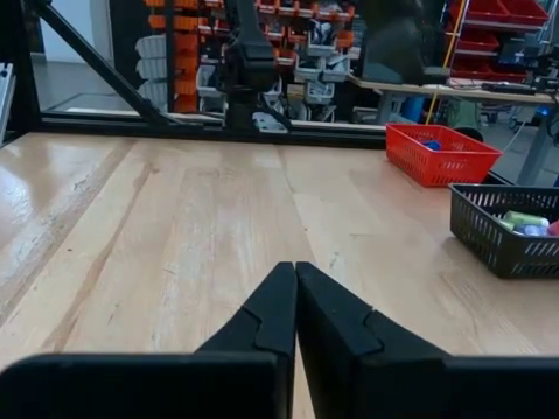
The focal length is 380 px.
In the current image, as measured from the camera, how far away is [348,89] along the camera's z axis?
85.75 inches

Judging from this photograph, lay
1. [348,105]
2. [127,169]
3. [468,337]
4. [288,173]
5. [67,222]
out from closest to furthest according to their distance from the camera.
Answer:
[468,337] → [67,222] → [127,169] → [288,173] → [348,105]

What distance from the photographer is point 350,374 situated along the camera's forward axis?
0.199 ft

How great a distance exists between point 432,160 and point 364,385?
1.691ft

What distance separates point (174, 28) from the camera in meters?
2.21

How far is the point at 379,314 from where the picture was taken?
74mm

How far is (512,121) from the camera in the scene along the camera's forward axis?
384.7 centimetres

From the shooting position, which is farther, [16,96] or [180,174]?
[16,96]

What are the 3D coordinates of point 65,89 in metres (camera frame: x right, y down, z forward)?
(-2.021, -1.137, 3.464)

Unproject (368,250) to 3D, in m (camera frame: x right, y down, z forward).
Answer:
(0.087, 0.040, 0.381)

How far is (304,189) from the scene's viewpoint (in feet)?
1.65

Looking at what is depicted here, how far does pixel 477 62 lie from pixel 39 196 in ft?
13.73

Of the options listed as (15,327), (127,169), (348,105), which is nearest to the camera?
(15,327)

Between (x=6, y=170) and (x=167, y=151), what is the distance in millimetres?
217

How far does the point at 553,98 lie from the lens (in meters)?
2.14

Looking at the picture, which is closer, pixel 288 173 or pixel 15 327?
pixel 15 327

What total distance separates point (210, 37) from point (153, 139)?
74.04 inches

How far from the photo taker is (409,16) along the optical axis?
1.526 ft

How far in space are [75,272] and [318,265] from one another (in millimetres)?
208

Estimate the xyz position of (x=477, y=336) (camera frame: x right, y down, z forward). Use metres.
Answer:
(0.146, 0.094, 0.287)

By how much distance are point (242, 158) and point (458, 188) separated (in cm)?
30.8

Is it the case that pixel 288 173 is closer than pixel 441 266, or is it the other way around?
pixel 441 266

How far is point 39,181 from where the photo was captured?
0.45 metres
